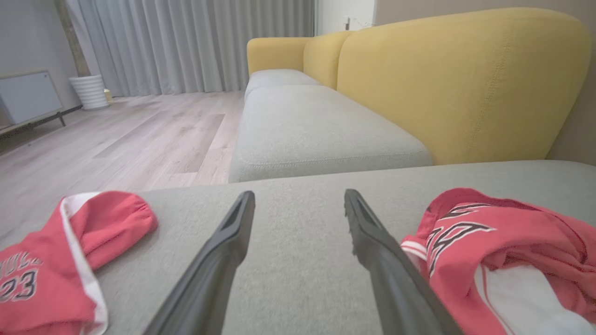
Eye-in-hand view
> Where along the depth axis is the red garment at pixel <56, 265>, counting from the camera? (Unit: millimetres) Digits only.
217
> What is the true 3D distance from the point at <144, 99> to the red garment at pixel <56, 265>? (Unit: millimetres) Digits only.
3559
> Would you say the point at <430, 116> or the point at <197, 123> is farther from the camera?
point at <197, 123>
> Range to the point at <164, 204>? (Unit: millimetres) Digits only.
358
